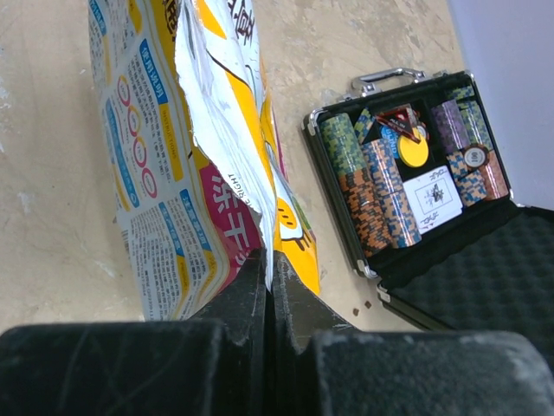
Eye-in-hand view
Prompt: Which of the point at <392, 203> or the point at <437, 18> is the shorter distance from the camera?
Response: point at <392, 203>

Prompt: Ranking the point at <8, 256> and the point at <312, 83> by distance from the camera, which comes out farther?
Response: point at <312, 83>

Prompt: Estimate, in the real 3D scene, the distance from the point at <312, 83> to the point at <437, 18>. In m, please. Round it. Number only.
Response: 0.28

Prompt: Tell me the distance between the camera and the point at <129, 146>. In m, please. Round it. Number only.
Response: 0.24

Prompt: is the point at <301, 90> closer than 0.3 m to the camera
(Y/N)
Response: N

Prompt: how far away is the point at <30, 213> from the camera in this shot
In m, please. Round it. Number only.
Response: 0.33

